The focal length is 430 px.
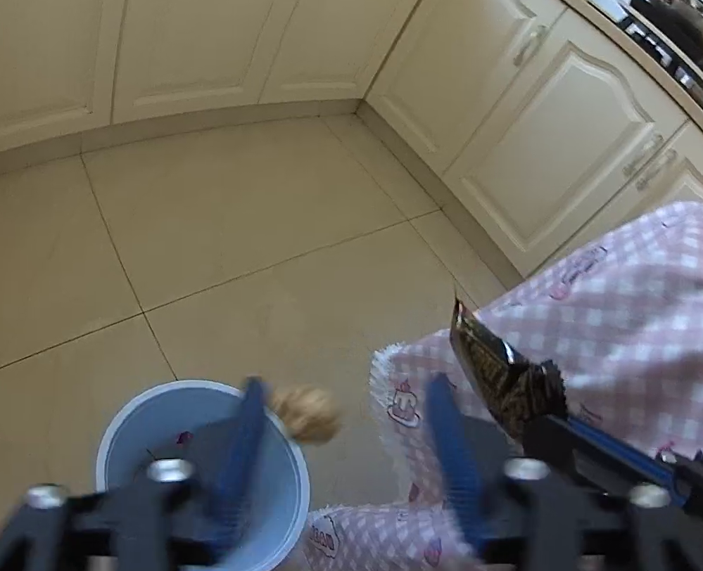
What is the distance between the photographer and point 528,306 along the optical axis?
0.34m

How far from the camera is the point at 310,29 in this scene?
1.00m

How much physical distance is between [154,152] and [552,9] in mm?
1086

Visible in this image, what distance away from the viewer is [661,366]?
0.743 ft

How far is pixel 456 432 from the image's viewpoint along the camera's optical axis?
0.307ft

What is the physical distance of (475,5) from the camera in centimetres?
99.5

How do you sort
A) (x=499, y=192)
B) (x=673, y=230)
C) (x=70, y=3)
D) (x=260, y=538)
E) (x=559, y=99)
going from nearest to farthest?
(x=673, y=230) → (x=260, y=538) → (x=70, y=3) → (x=559, y=99) → (x=499, y=192)

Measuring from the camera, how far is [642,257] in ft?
0.89

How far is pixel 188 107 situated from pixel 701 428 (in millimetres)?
1160

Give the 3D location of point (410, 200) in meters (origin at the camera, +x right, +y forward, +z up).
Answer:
(0.183, 1.313, 0.261)

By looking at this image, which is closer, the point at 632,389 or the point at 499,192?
the point at 632,389

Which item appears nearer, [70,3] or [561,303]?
[561,303]

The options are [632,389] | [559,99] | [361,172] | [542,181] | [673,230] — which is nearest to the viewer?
[632,389]

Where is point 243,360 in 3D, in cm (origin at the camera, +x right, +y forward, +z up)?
(-20.8, 80.8, -14.5)

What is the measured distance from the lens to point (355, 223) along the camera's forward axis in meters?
1.15

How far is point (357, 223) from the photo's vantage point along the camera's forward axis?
3.790 ft

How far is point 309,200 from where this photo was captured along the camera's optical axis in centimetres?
112.6

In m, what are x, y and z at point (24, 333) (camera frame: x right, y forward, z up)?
(-0.600, 0.629, -0.092)

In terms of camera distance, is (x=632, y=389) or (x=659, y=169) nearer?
(x=632, y=389)

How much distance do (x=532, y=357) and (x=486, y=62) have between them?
1014mm

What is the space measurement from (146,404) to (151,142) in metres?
0.81

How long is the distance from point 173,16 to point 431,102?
0.80 meters

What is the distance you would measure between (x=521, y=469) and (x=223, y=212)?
98.9cm
